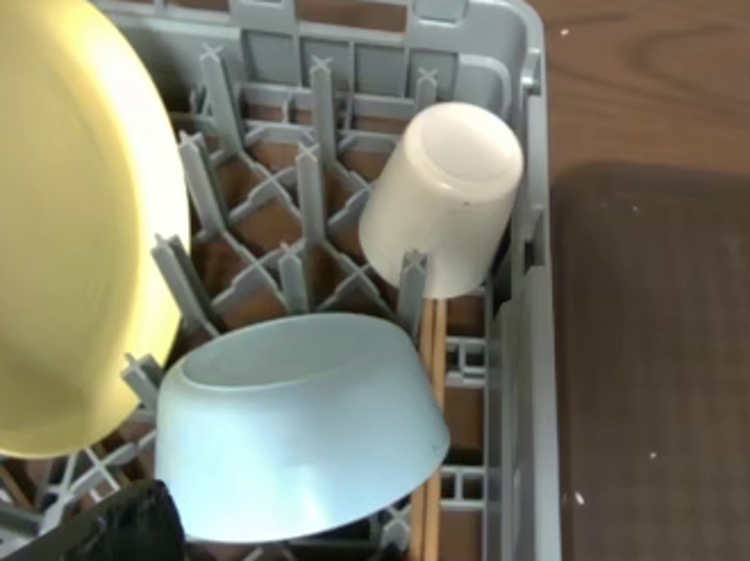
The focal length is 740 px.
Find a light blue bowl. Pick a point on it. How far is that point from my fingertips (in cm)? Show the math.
Where the fingertips would meet: at (478, 514), depth ≈ 9.5 cm
Light blue bowl: at (303, 425), depth ≈ 25.2 cm
Ahead = object depth - fingertip depth = 25.2 - 9.5 = 15.7 cm
Right of the fingertips ≈ -6.1 cm
Down from the fingertips ≈ 2.5 cm
Straight-line distance = √(ahead² + right² + down²) = √(15.7² + (-6.1)² + 2.5²) = 17.0 cm
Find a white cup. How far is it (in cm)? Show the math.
Location: (439, 210)
Opposite edges: (383, 174), (505, 223)
Apparent span = √((505 - 383)² + (223 - 174)²) = 131 px
True span ≈ 6.2 cm
Depth = focal length · true span / apparent span = 740 · 6.2 / 131 = 35.0 cm
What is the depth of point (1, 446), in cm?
24.8
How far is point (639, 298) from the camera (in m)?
0.434
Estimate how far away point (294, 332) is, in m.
0.293
